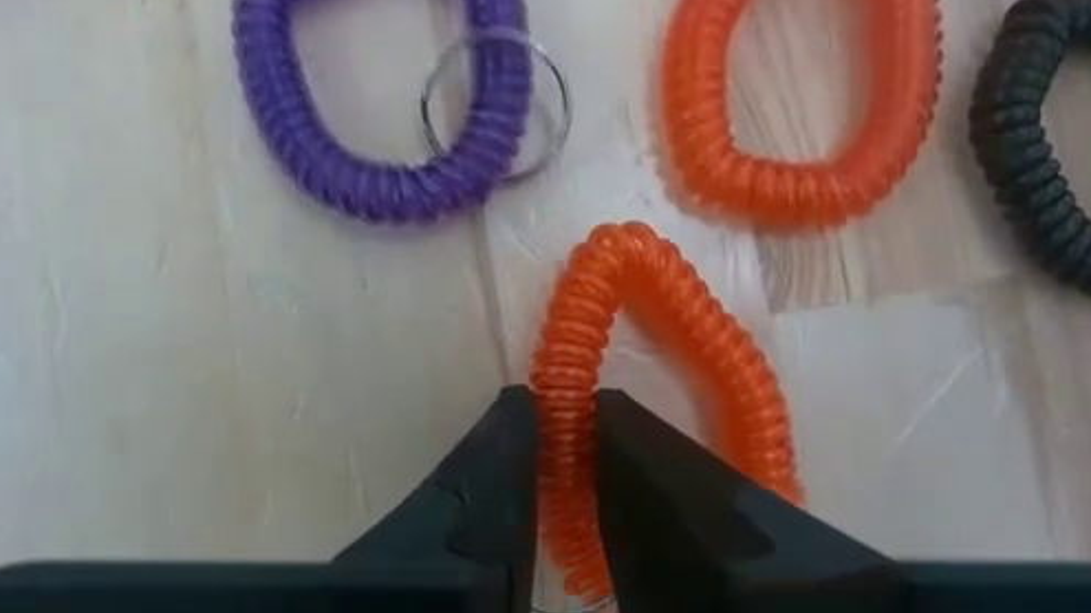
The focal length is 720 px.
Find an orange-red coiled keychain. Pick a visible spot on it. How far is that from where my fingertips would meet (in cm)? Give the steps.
Where the fingertips would meet: pixel (568, 411), depth ≈ 10.9 cm
Orange-red coiled keychain: pixel (785, 195), depth ≈ 11.3 cm
Forward = object depth - fingertip depth = 11.3 - 10.9 = 0.4 cm
Right of the fingertips ≈ 3.5 cm
Down from the fingertips ≈ -3.3 cm
Straight-line distance = sqrt(forward^2 + right^2 + down^2) = sqrt(0.4^2 + 3.5^2 + (-3.3)^2) = 4.8 cm
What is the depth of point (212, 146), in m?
0.118
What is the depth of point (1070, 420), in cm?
11.7
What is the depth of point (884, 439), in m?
0.116
